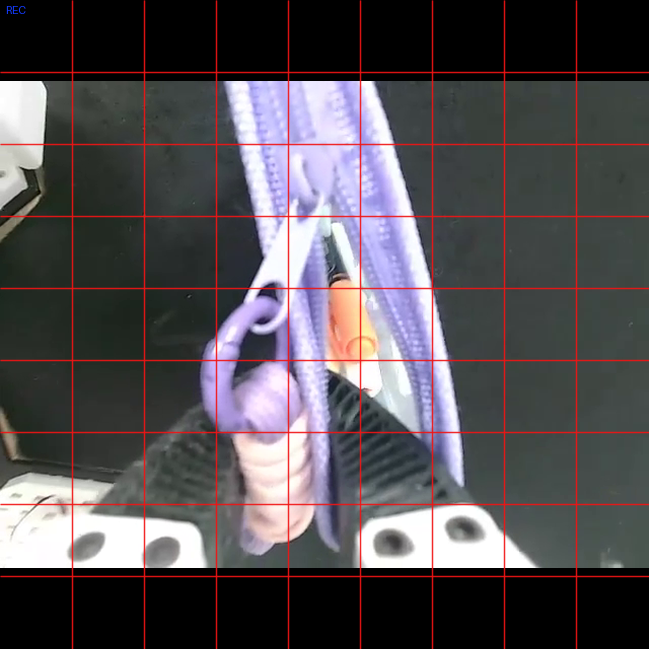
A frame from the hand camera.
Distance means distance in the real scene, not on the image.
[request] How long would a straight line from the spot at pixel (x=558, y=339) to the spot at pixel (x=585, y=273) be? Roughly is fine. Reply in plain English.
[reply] distance from the spot at pixel (x=558, y=339) to the spot at pixel (x=585, y=273) is roughly 0.06 metres
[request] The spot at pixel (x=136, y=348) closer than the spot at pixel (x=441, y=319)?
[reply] yes
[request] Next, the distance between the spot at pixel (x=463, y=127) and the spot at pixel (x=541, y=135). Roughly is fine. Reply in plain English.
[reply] The straight-line distance between the spot at pixel (x=463, y=127) and the spot at pixel (x=541, y=135) is 0.07 metres.
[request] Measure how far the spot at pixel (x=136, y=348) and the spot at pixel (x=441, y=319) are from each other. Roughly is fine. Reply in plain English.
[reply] Straight-line distance, the spot at pixel (x=136, y=348) to the spot at pixel (x=441, y=319): 0.20 metres.
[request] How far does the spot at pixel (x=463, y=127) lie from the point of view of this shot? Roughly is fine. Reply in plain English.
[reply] In camera coordinates, the spot at pixel (x=463, y=127) has a depth of 0.33 metres.
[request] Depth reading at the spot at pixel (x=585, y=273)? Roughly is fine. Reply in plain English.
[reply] The z-distance from the camera to the spot at pixel (x=585, y=273) is 0.36 metres.
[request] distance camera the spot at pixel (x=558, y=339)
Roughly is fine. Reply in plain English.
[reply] Seen from the camera, the spot at pixel (x=558, y=339) lies at a depth of 0.35 metres.
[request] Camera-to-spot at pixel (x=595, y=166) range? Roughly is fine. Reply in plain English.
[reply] The spot at pixel (x=595, y=166) has a depth from the camera of 0.37 metres.
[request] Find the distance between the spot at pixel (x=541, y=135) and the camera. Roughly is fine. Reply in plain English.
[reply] Measured from the camera, the spot at pixel (x=541, y=135) is 0.35 metres away.
